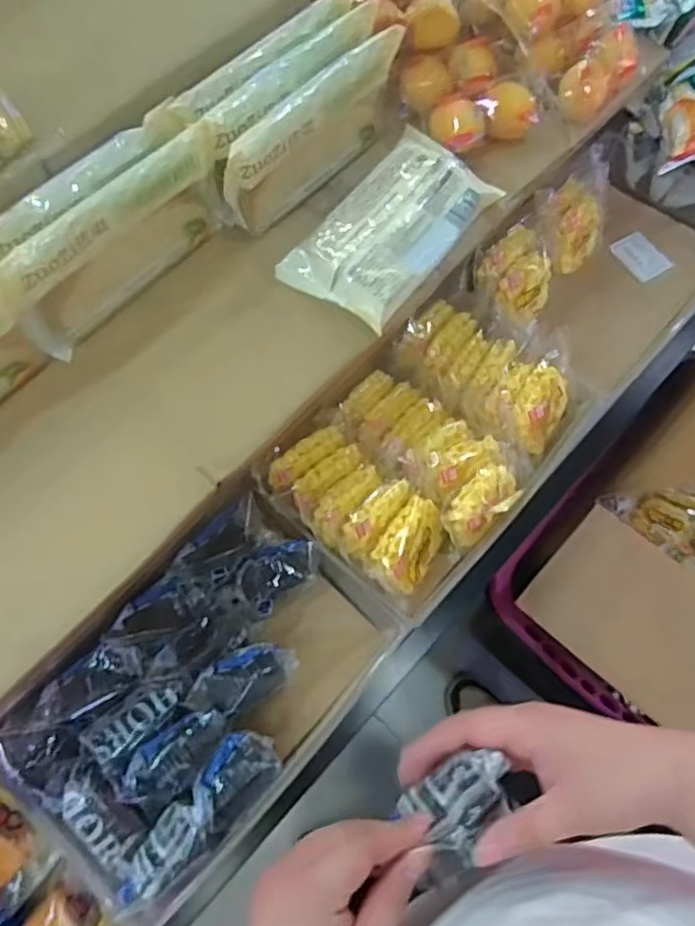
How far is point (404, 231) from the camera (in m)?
0.534
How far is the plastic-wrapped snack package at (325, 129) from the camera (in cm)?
53.3
